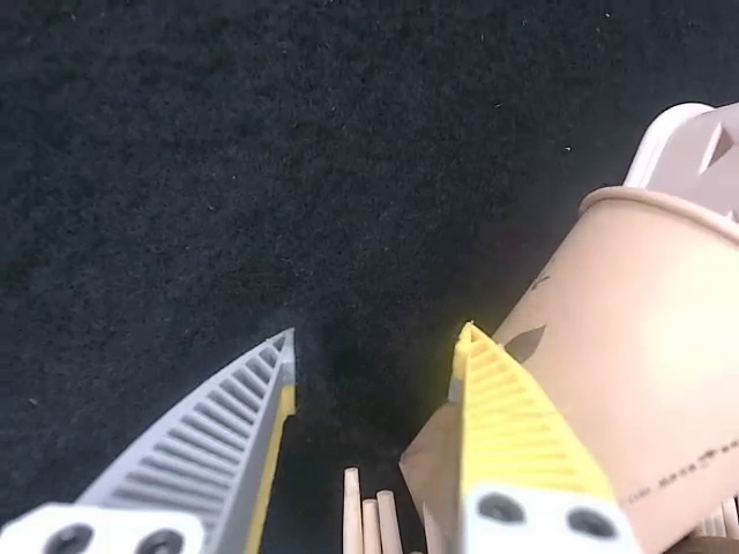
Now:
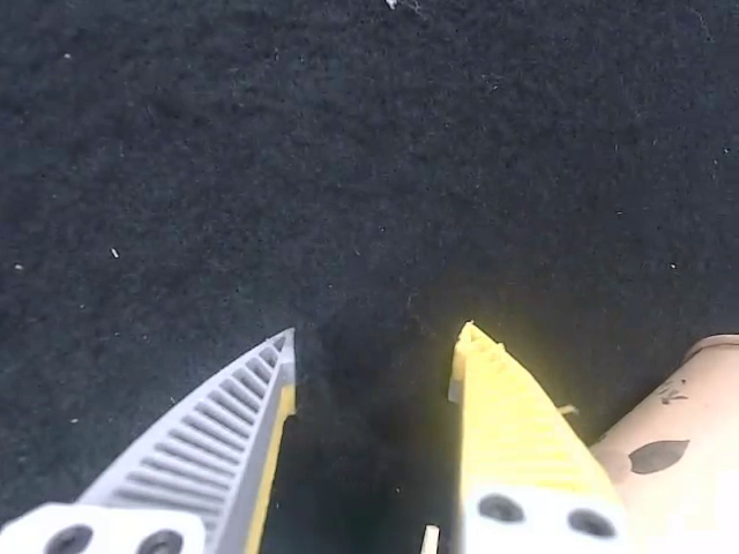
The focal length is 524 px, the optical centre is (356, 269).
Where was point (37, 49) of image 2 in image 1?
out of view
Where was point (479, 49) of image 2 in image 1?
out of view
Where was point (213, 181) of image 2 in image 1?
[31, 164]
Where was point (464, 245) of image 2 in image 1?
[330, 175]
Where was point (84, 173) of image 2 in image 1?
out of view
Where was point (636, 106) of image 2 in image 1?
out of view
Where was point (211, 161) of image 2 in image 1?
[25, 143]
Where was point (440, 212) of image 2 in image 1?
[296, 146]
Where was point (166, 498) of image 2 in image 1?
on the gripper
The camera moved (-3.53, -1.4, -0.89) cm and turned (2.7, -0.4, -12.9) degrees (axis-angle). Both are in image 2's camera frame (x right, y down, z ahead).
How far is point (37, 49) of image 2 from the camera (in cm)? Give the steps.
Same point in image 1: out of view, so can't triangulate
Depth by eye ≈ 13.9 cm
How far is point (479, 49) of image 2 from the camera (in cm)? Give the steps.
Same point in image 1: out of view, so can't triangulate
Depth by eye ≈ 17.5 cm
